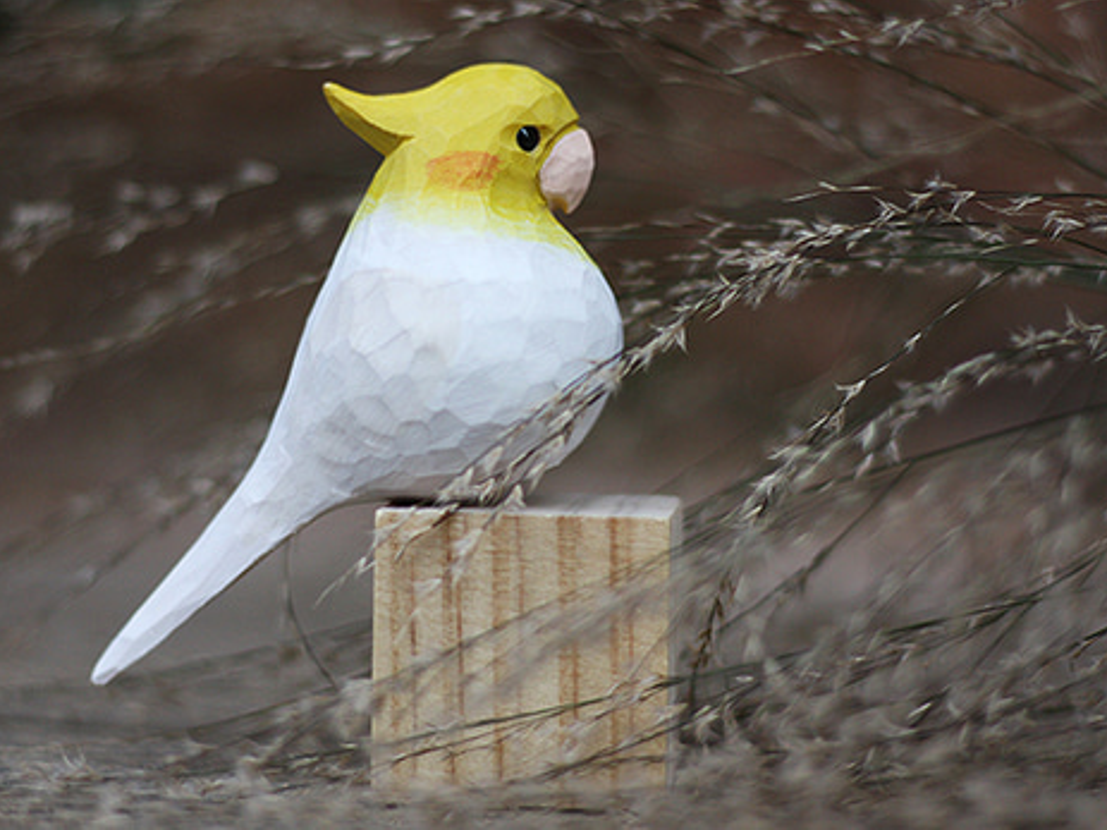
Operator: The cockatiel figurine, length end to end?
1. 11.1 centimetres 2. 22.0 centimetres
Robot: 1
Operator: Before I pick it up, is the wooden block pedestal wider than 2 centimetres?
1. No 2. Yes
Robot: 2
Operator: What is the depth value of the wooden block pedestal?
1. 9.9 centimetres 2. 21.5 centimetres 3. 14.6 centimetres 4. 31.7 centimetres
Robot: 4
